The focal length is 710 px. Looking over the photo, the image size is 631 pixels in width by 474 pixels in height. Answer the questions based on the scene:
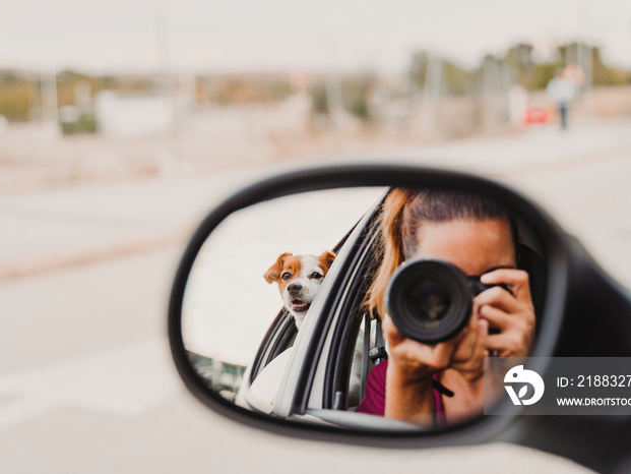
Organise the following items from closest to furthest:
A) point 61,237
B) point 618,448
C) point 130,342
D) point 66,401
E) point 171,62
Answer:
point 618,448 < point 66,401 < point 130,342 < point 61,237 < point 171,62

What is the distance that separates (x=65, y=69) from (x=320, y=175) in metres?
13.2

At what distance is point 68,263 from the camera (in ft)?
24.4

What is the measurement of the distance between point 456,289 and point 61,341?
4.56 meters

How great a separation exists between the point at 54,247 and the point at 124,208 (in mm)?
3035

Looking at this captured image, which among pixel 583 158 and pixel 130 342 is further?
pixel 583 158

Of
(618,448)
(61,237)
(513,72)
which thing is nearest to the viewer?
(618,448)

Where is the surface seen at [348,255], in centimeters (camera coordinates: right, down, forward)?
(6, 3, 120)

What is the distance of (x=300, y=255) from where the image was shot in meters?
1.20

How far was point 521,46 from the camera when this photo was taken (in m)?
24.2

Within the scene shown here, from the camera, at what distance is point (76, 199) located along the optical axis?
11527 mm

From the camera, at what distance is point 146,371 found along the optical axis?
14.1 feet

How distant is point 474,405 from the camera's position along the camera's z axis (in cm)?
102

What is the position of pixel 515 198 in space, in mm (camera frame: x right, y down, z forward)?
(285, -54, 1003)

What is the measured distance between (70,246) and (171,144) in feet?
21.6

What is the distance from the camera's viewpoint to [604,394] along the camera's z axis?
1.02m

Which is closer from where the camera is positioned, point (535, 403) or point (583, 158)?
point (535, 403)

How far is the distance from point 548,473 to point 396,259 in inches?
89.6

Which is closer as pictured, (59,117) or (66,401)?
(66,401)

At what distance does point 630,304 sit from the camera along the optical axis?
1013 millimetres

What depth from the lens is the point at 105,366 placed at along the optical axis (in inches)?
173

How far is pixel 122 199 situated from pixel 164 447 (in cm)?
871

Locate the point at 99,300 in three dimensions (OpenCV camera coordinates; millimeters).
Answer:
(-1843, 541, 6032)
